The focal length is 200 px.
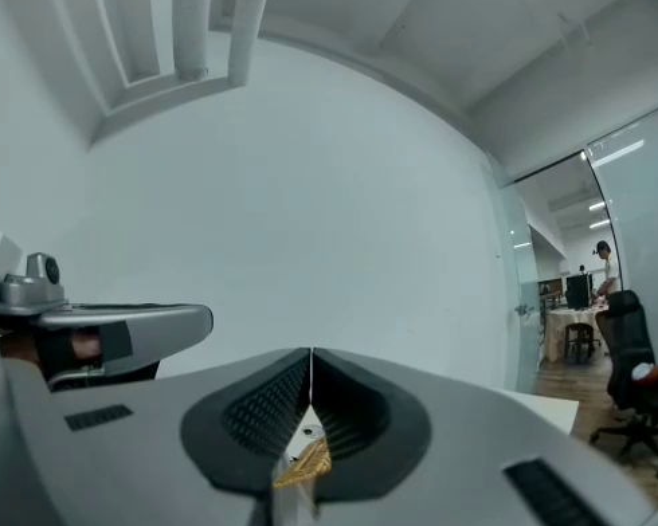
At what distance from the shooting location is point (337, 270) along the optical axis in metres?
0.678

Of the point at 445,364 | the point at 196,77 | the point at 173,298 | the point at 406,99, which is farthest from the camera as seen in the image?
the point at 406,99

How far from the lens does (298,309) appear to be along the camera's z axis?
0.603 m

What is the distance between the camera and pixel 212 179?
0.533 m

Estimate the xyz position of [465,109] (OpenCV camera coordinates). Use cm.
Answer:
(167.7, -179.4, 180.8)

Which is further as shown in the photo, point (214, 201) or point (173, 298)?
point (214, 201)

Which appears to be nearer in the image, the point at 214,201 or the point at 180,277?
the point at 180,277

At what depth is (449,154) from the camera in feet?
3.824

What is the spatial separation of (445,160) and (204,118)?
1331 mm

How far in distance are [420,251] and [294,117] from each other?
782 mm

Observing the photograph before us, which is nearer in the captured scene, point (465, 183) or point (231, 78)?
point (231, 78)

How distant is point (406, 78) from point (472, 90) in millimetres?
869

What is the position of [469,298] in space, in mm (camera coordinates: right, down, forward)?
(759, 199, 989)

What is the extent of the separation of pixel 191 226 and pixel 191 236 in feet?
0.106

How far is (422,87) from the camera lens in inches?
61.94

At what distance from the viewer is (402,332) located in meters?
0.757

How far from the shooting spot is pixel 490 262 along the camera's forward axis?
116.3 cm

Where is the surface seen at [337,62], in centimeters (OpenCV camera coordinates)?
(7.7, -118.1, 88.1)

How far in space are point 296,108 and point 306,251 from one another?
0.616 metres

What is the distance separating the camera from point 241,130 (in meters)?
0.592

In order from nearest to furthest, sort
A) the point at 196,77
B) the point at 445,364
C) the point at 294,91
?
the point at 196,77 < the point at 294,91 < the point at 445,364

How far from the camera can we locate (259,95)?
64.2 cm

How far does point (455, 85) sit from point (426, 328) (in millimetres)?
2486
